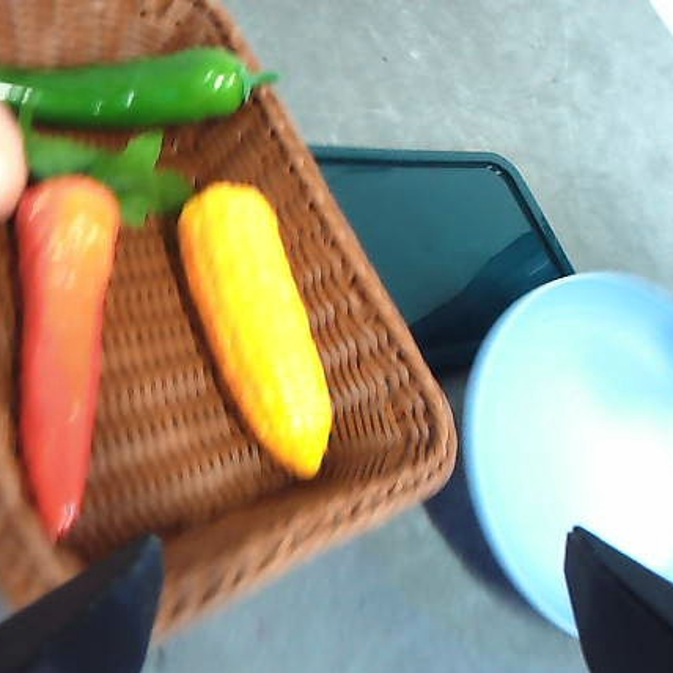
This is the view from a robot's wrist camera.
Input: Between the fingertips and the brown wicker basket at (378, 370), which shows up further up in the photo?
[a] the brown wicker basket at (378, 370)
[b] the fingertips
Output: [a]
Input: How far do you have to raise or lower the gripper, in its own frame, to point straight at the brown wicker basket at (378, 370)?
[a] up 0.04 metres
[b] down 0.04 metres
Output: [b]
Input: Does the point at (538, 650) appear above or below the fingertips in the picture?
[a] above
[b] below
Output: [b]
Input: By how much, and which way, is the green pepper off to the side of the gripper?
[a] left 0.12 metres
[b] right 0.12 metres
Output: [a]
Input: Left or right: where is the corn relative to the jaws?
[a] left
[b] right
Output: [a]
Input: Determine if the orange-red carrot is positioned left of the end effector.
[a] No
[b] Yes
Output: [b]
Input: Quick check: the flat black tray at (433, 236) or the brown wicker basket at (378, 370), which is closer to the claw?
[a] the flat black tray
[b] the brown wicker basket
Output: [b]
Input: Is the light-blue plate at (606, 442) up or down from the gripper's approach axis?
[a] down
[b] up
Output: [a]
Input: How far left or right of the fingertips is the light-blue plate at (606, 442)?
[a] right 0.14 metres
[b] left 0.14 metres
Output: [a]
